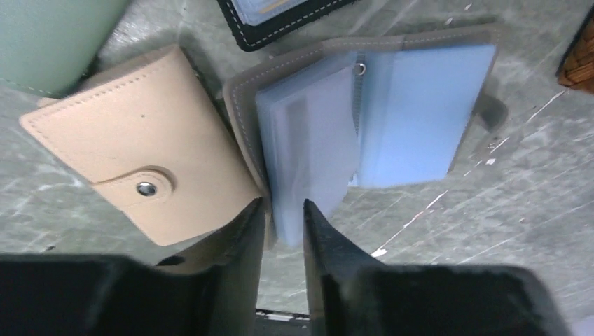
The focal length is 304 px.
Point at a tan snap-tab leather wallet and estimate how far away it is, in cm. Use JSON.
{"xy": [139, 147], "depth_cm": 14.3}
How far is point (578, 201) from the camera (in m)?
0.291
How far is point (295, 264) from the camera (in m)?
0.279
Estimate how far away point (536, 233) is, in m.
0.319
